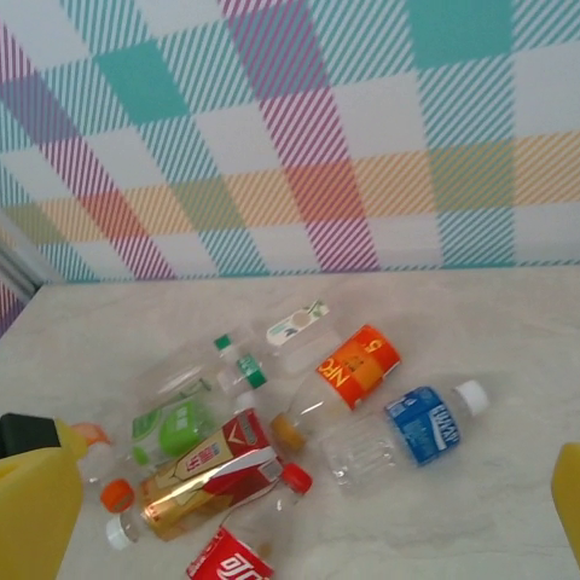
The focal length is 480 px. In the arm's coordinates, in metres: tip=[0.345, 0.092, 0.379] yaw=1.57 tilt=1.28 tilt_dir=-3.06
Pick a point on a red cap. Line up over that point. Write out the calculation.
Red cap: pixel (295, 476)
Where the gripper would land: below the picture
Error right in the picture ≈ -0.105 m
Error up in the picture ≈ 0.157 m
Picture right, in the arm's axes = (cos(yaw), sin(yaw)) = (cos(1.57), sin(1.57)) = (0.001, 1.000)
Picture up, in the arm's axes = (-sin(yaw), cos(yaw)) = (-1.000, 0.001)
Move = error right × picture right + error up × picture up = -0.105 × (0.001, 1.000) + 0.157 × (-1.000, 0.001) = (-0.157, -0.105) m
Target = tip + move = (0.345, 0.092) + (-0.157, -0.105) = (0.188, -0.013) m
Length of the move = √((-0.157)² + (-0.105)²) = 0.189 m
Lined up already (within 0.02 m)? 0.189 ≥ 0.02, so no
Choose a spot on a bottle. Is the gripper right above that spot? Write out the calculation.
Bottle: pixel (247, 549)
Where the gripper would land: below the picture
Error right in the picture ≈ -0.142 m
Error up in the picture ≈ 0.094 m
Picture right, in the arm's axes = (cos(yaw), sin(yaw)) = (cos(1.57), sin(1.57)) = (0.001, 1.000)
Picture up, in the arm's axes = (-sin(yaw), cos(yaw)) = (-1.000, 0.001)
Move = error right × picture right + error up × picture up = -0.142 × (0.001, 1.000) + 0.094 × (-1.000, 0.001) = (-0.094, -0.142) m
Target = tip + move = (0.345, 0.092) + (-0.094, -0.142) = (0.251, -0.050) m
Length of the move = √((-0.094)² + (-0.142)²) = 0.170 m
Lined up (within 0.02 m)? 0.170 ≥ 0.02, so no
